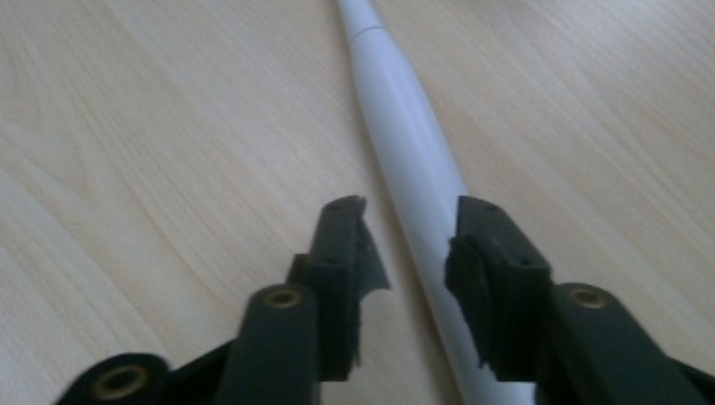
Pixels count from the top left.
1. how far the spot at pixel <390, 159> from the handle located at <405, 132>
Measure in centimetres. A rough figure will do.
1 centimetre
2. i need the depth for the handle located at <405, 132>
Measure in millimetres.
141 millimetres
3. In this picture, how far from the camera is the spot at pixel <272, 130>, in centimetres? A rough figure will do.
16 centimetres
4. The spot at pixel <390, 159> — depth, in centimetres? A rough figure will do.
15 centimetres
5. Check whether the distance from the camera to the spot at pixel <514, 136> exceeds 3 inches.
Yep
